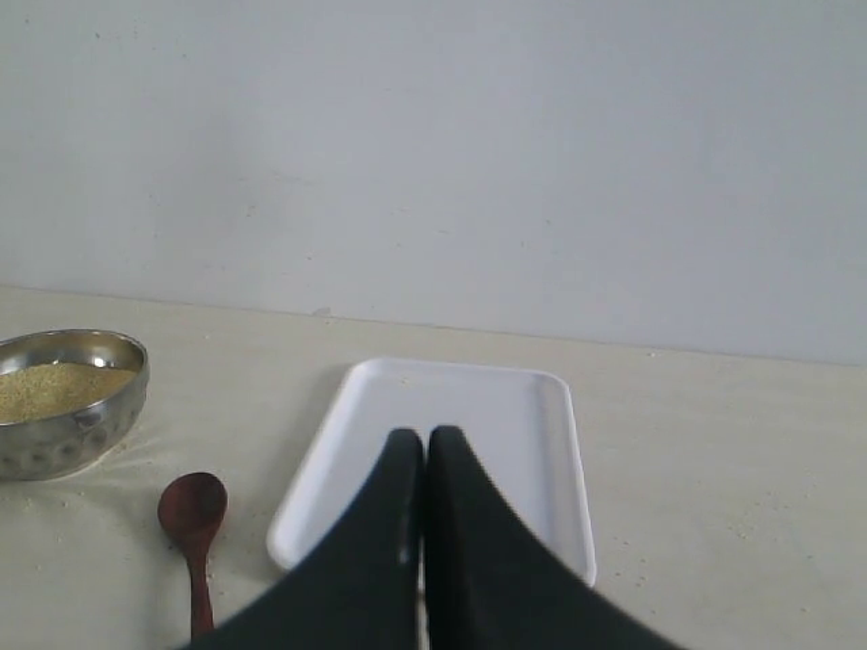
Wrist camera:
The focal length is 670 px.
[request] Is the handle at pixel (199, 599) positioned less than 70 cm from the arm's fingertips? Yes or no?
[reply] yes
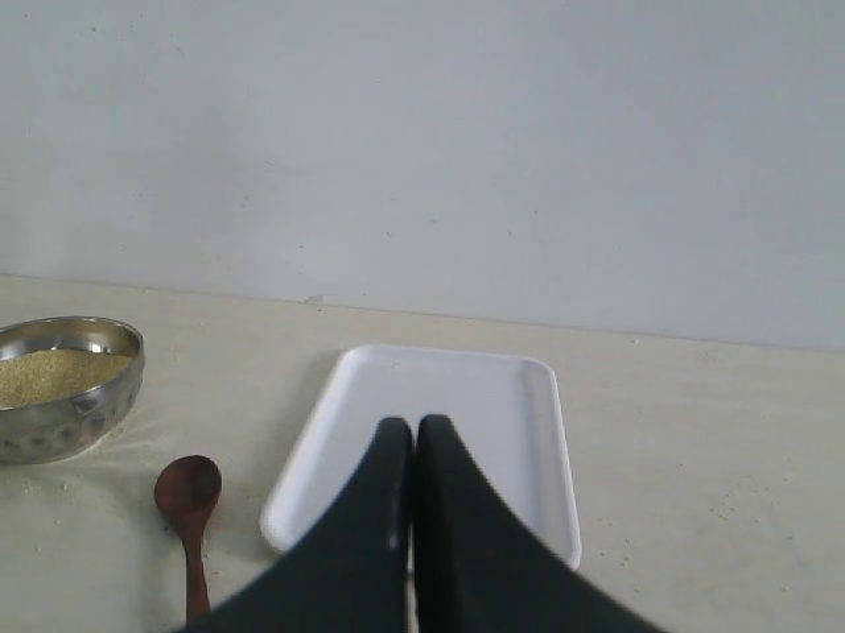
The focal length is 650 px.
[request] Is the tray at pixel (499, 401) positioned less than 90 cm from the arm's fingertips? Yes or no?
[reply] yes
